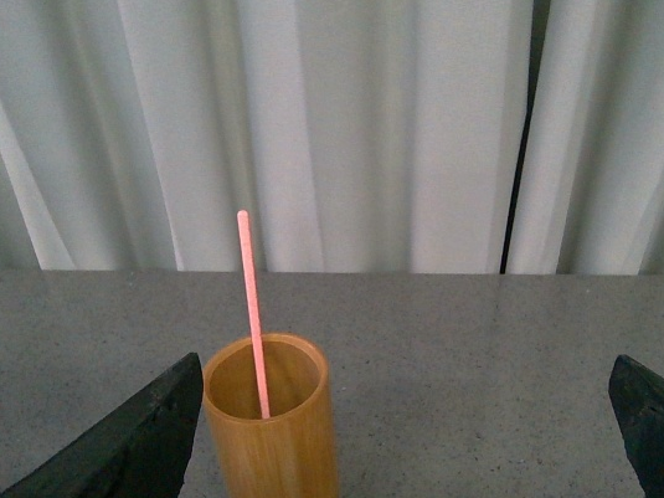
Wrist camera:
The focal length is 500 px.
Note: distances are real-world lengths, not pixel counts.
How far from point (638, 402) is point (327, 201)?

~54.3 cm

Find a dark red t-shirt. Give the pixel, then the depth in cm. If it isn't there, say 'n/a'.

n/a

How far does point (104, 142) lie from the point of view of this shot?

~64.7 cm

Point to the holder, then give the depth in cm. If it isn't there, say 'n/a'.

(272, 443), 28.9 cm

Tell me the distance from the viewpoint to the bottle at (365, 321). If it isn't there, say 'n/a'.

n/a

